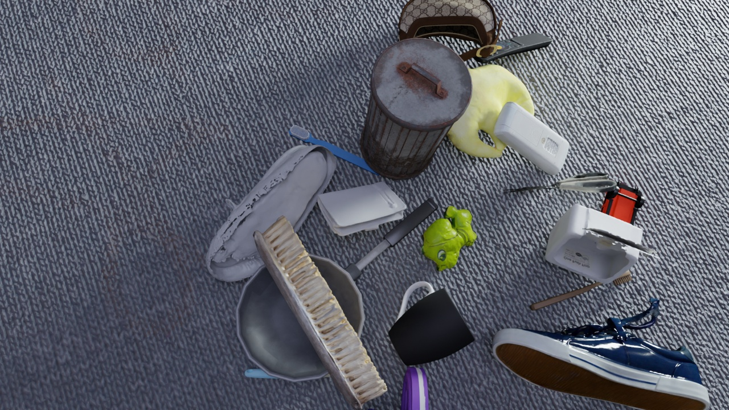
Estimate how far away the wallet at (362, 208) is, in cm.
77.8
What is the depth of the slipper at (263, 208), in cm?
77.2
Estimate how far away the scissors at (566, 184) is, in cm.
80.3
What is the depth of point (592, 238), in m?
0.679
